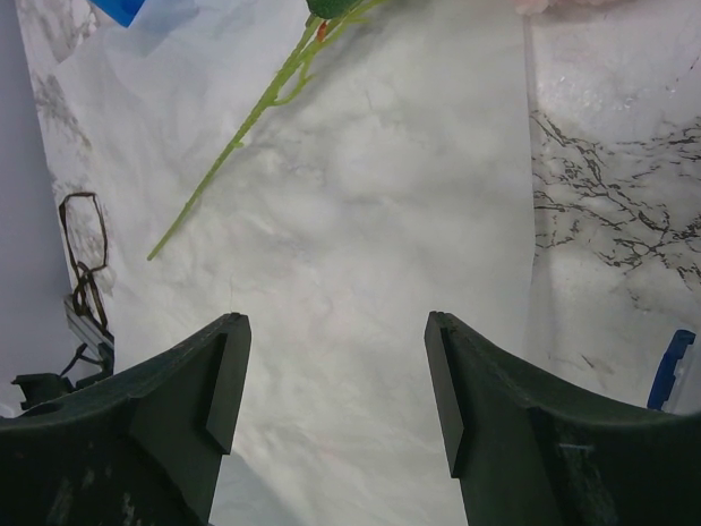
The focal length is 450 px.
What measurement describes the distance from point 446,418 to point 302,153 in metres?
0.216

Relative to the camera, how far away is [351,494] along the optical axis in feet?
1.145

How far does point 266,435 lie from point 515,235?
1.048 ft

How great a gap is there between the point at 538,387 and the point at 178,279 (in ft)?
1.492

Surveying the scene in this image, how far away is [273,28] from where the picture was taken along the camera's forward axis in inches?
11.44

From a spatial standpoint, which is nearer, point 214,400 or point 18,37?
point 214,400

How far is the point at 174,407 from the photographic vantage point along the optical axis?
91 mm

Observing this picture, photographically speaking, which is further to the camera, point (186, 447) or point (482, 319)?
point (482, 319)

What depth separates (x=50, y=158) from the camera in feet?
2.365

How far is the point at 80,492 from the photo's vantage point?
6.2 centimetres

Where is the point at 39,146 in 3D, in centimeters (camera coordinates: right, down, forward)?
(-54.0, -20.1, 76.6)

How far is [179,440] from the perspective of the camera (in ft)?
0.306

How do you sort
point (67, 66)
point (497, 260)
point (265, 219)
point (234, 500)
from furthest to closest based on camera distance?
1. point (67, 66)
2. point (234, 500)
3. point (265, 219)
4. point (497, 260)

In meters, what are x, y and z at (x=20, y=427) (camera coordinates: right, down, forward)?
(-0.040, 0.020, 0.053)

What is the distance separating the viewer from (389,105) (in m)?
0.243

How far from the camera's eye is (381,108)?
0.810ft

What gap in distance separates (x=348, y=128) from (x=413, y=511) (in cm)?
25.8

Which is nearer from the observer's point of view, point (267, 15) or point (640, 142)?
point (640, 142)

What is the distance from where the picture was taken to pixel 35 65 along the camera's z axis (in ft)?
2.189

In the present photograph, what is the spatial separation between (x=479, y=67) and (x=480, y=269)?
9.6 centimetres

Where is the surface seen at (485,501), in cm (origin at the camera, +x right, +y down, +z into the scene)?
(2.8, 5.0, 9.1)

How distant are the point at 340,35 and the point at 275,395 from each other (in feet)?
0.952

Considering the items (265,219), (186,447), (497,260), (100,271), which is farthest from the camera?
(100,271)
